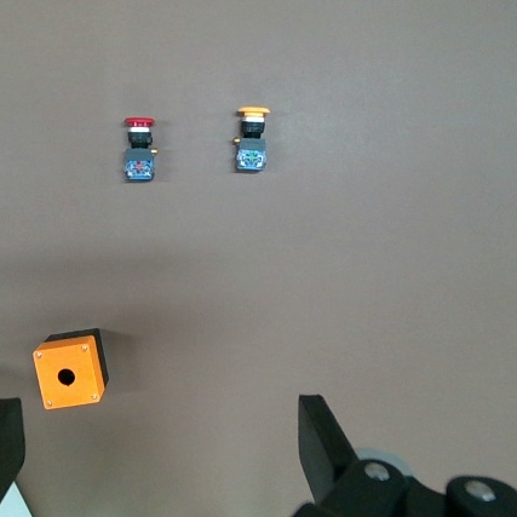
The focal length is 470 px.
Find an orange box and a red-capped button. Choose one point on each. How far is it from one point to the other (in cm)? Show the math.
Orange box: at (69, 360), depth ≈ 58.4 cm
Red-capped button: at (136, 122), depth ≈ 58.0 cm
Gap in the image plane ≈ 30.7 cm
Depth gap = 58.4 − 58.0 = 0.4 cm
Straight-line distance = √(gap in the image plane² + depth gap²) = √(30.7² + 0.4²) = 30.7 cm
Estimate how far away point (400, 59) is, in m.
0.59
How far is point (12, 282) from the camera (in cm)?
63.5
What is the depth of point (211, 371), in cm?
64.7
